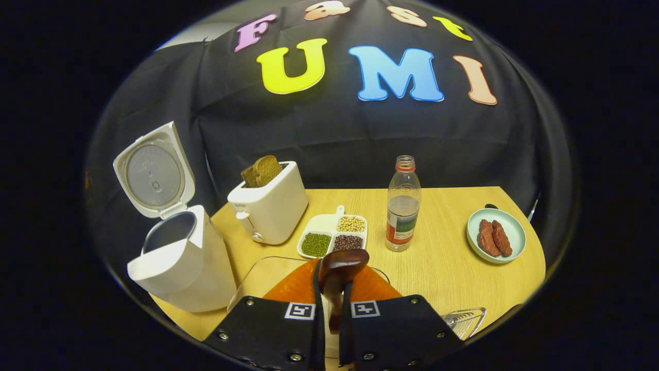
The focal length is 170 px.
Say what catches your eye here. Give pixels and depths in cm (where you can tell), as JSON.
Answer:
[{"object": "wooden spoon", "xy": [341, 265], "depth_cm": 9.0}, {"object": "counter", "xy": [453, 272], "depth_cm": 22.2}, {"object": "chopstick holder", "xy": [466, 319]}, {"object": "clear tray", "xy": [257, 272]}]

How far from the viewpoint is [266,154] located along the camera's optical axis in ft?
2.264

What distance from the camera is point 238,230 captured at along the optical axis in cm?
46.6

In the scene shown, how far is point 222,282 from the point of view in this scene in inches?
8.26

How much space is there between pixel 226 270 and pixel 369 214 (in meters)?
0.400

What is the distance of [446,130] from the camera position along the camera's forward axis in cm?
47.5

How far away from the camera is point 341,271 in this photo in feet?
0.296

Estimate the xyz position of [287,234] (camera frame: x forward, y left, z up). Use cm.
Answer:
(40.2, 11.2, -13.3)

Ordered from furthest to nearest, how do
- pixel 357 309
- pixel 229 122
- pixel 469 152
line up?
pixel 229 122, pixel 469 152, pixel 357 309

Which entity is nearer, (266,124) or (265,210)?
(265,210)

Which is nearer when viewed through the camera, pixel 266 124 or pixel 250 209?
pixel 250 209

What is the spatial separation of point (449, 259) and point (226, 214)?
74.2cm

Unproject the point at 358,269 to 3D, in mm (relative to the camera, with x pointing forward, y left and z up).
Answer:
(92, -17, -58)

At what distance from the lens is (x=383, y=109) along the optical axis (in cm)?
51.2

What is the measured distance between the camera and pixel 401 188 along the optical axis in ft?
0.819

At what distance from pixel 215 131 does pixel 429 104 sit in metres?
0.965

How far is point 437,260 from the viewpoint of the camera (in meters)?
0.265

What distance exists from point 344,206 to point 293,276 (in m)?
0.410
